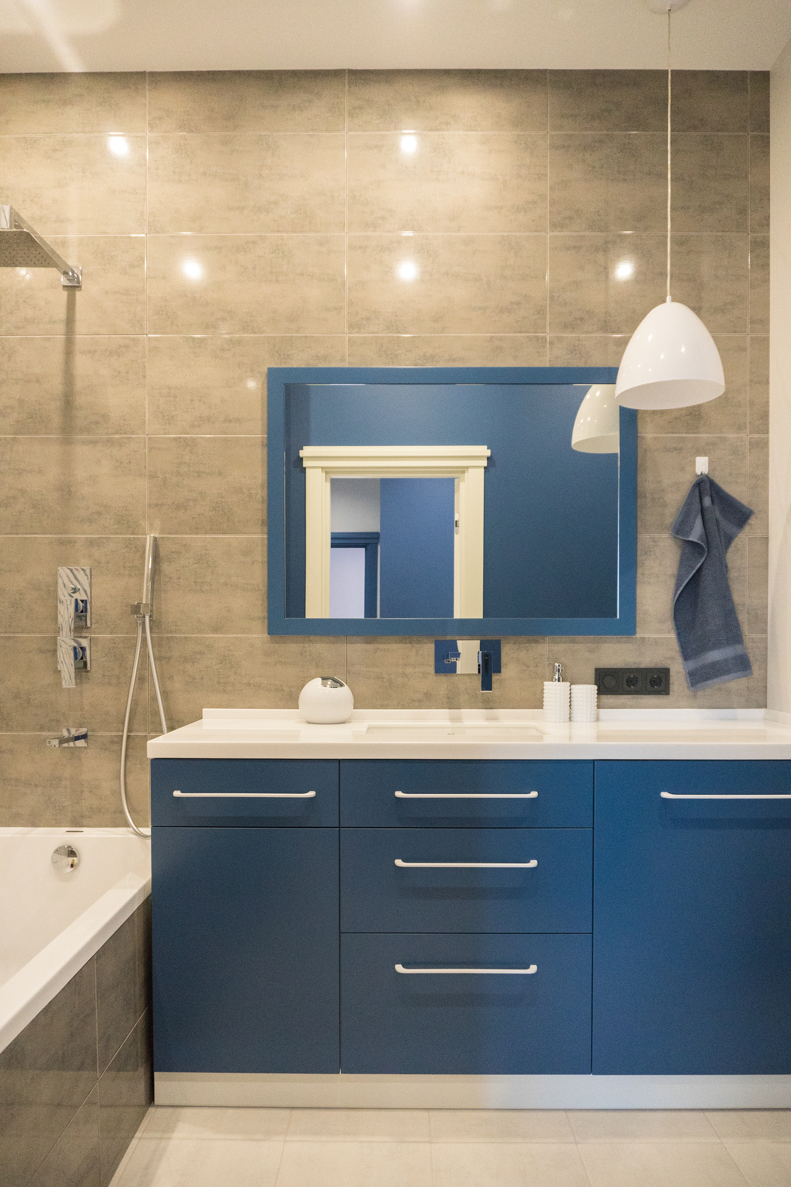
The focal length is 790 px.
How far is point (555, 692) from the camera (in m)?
2.242
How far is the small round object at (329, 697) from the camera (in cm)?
226.0
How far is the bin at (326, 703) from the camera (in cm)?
226.0
